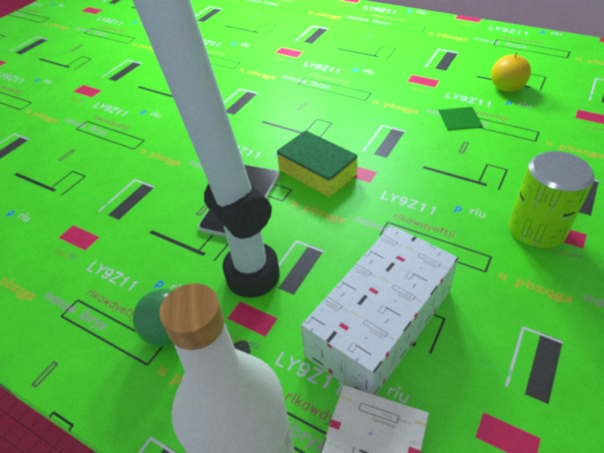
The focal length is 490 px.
[request] From where the camera stands, is the tile located at (460,118) or the can located at (550,198) closer?
[reply] the can
[request] Which is the more distant of the box located at (378,309) and the bottle located at (220,383)?
[reply] the box
[request] Which one is more distant from the lens: the spot at pixel (350,158) or the spot at pixel (250,272)?
[reply] the spot at pixel (350,158)
[request] Estimate the true distance between the spot at pixel (350,158) and the tile located at (460,118). (in centimetres)
[reply] 24.8 centimetres
[request] From where this photo was taken, how far away is the spot at pixel (307,149)? (in centimetres)
[reply] 75.8 centimetres
[request] Estimate the real-world distance between the box located at (378,309) and the spot at pixel (250,272). (in centimetres)
[reply] 17.1 centimetres
